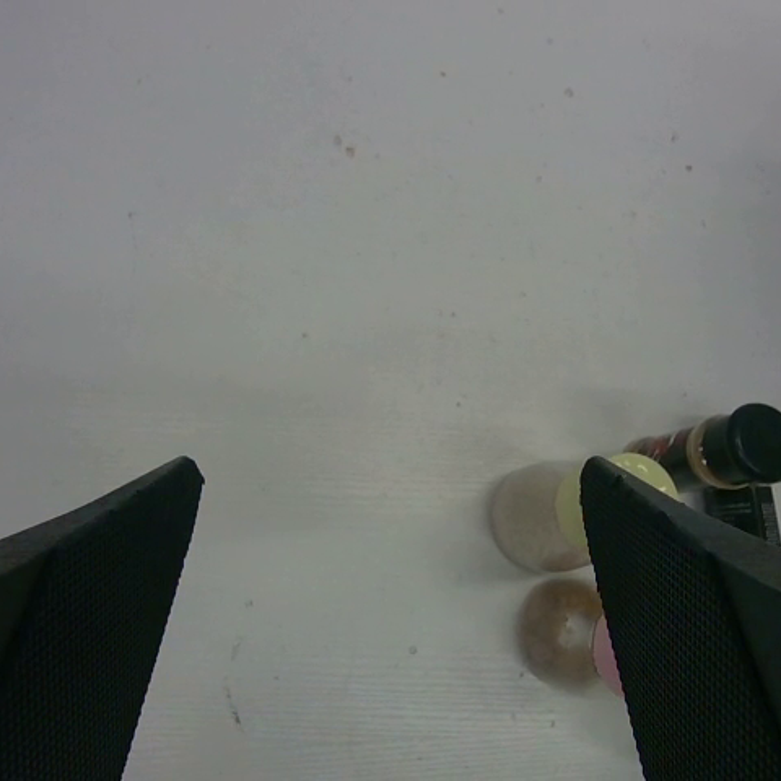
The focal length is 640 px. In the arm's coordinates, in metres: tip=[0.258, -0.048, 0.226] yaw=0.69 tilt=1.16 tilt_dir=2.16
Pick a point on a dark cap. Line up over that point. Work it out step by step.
Dark cap: pixel (752, 446)
Where the gripper would land: (310, 555)
Gap right in the image ≈ 0.205 m
Gap up in the image ≈ 0.049 m
Image right, in the arm's axes = (cos(yaw), sin(yaw)) = (cos(0.69), sin(0.69)) = (0.771, 0.637)
Image up, in the arm's axes = (-sin(yaw), cos(yaw)) = (-0.637, 0.771)
Move = gap right · image right + gap up · image up = 0.205 · (0.771, 0.637) + 0.049 · (-0.637, 0.771) = (0.127, 0.168) m
New position = tip + move = (0.258, -0.048) + (0.127, 0.168) = (0.385, 0.120) m
Distance to move = √(0.127² + 0.168²) = 0.211 m
Already lined up (within 0.02 m)? 0.211 ≥ 0.02, so no
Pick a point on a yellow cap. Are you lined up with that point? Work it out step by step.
Yellow cap: pixel (567, 492)
Where the gripper would land: (310, 555)
Gap right in the image ≈ 0.112 m
Gap up in the image ≈ 0.026 m
Image right, in the arm's axes = (cos(yaw), sin(yaw)) = (cos(0.69), sin(0.69)) = (0.771, 0.637)
Image up, in the arm's axes = (-sin(yaw), cos(yaw)) = (-0.637, 0.771)
Move = gap right · image right + gap up · image up = 0.112 · (0.771, 0.637) + 0.026 · (-0.637, 0.771) = (0.070, 0.091) m
New position = tip + move = (0.258, -0.048) + (0.070, 0.091) = (0.328, 0.043) m
Distance to move = √(0.070² + 0.091²) = 0.115 m
Lined up (within 0.02 m)? 0.115 ≥ 0.02, so no
